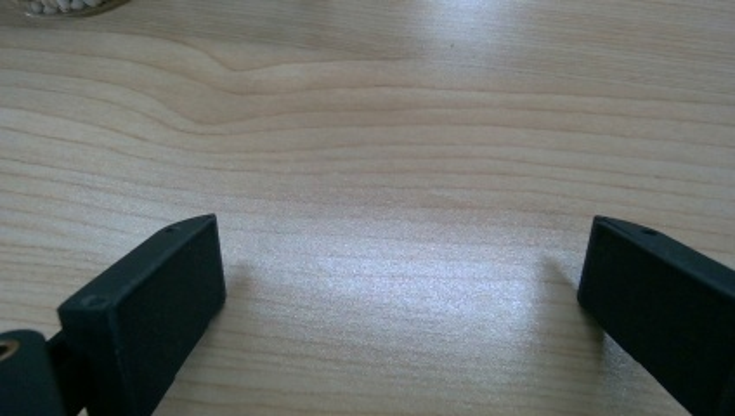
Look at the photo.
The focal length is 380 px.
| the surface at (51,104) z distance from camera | 0.128 m |
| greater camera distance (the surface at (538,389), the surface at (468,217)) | The surface at (468,217) |
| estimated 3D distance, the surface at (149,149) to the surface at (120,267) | 0.069 m |
